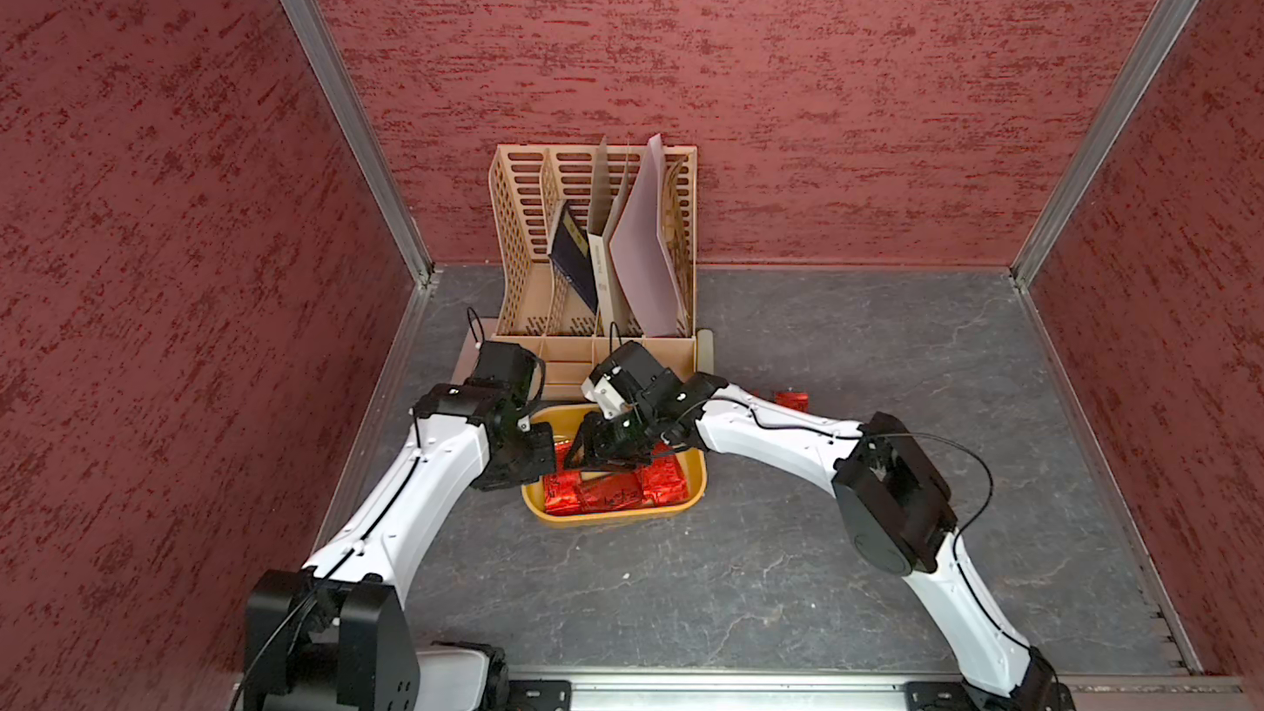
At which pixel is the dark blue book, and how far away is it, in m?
(570, 249), 1.015 m
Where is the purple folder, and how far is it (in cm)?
(642, 248), 96.5 cm
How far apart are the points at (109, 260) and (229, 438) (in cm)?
25.2
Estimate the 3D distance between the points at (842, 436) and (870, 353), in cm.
55.1
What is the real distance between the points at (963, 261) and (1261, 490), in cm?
62.6
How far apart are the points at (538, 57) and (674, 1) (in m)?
0.221
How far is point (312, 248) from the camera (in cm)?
92.8
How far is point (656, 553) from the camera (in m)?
0.884
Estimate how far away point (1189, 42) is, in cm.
86.5
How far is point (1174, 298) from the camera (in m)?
0.890
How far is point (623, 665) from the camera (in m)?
0.792
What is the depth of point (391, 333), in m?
1.189
